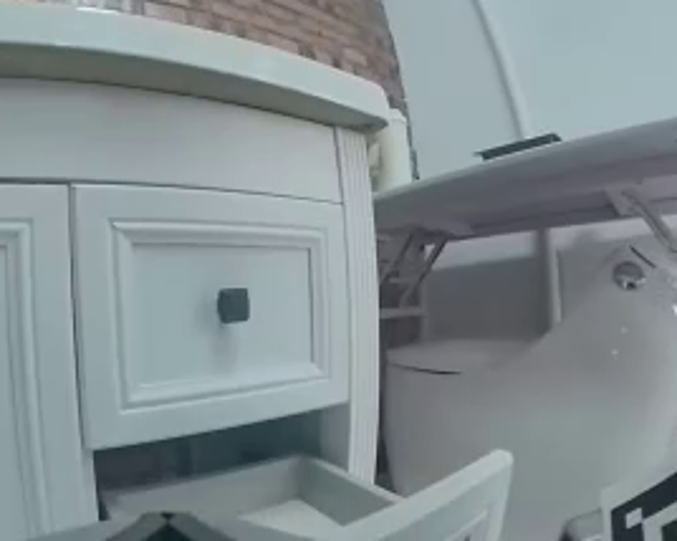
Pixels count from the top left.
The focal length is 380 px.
distance from camera to point (21,380) in inches? A rough figure will do.
Answer: Approximately 8 inches
Say whether point (276,322) is located less than 6 inches from the camera that shot this.
Answer: No
how far point (372,51) from point (21,380)
In inches, please. A rough figure will do.
Answer: Approximately 59 inches
Q: distance between point (190,69) and point (276,322) in inches? A rough figure will do.
Answer: Approximately 10 inches
Tell me the depth offset from point (29,332) to point (233,72). In inches, please. A rough figure will do.
Answer: Approximately 4 inches
Is point (190,69) nearer to the point the photo was taken from than point (372,51)?
Answer: Yes
Would point (122,8) be more than 10 inches from the camera in this shot?
Answer: Yes
